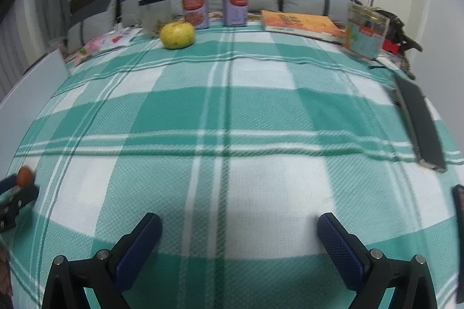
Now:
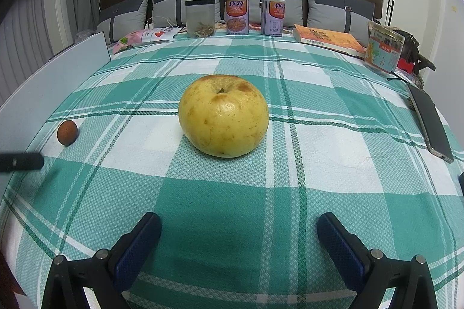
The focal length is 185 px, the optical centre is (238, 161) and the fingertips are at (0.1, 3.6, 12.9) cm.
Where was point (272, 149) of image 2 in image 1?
[194, 202]
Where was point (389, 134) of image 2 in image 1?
[365, 154]
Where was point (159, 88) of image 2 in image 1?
[97, 118]
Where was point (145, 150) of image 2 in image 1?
[77, 207]
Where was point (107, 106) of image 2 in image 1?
[55, 143]
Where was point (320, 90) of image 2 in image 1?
[277, 96]
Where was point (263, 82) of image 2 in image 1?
[203, 96]
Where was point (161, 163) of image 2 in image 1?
[89, 224]
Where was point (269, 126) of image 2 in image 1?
[196, 166]
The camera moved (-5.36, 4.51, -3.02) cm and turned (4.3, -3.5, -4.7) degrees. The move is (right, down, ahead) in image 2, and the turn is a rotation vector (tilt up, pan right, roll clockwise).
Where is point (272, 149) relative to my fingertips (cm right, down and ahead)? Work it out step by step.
In image 1: (194, 202)
Lens distortion: small
Without the rotation = (194, 202) rotated by (-4.3, 3.5, 4.7) degrees = (201, 213)
Disparity in x = 201 − 272 = -71 px
Pixels from centre = 201 − 238 = -37 px
Depth = (focal length × move right − pixels from centre × move ahead) / disparity = (185 × (-5.36) − (-37) × (-3.02)) / (-71) = (-991.6 − 111.74) / (-71) = -1103.34 / (-71) = 15.5 cm
Right of the camera = (x − centre x) × depth / focal length = (272 − 238) × 15.5 / 185 = 2.8 cm
Down from the camera = (y − centre y) × depth / focal length = (149 − 161) × 15.5 / 185 = -1.0 cm
Offset = (right, down, depth) − fingertips = (2.8, -1.0, 15.5) − (0.1, 3.6, 12.9) = (2.7, -4.6, 2.6) cm
Between the fingers? no
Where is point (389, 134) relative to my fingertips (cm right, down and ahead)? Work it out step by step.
In image 1: (365, 154)
Lens distortion: too large to triangulate
Depth by eye ≈ 16.6 cm
Right of the camera ≈ 18.3 cm
Down from the camera ≈ -3.2 cm
Offset = (right, down, depth) − fingertips = (18.3, -3.2, 16.6) − (0.1, 3.6, 12.9) = (18.2, -6.8, 3.7) cm
Between the fingers? no
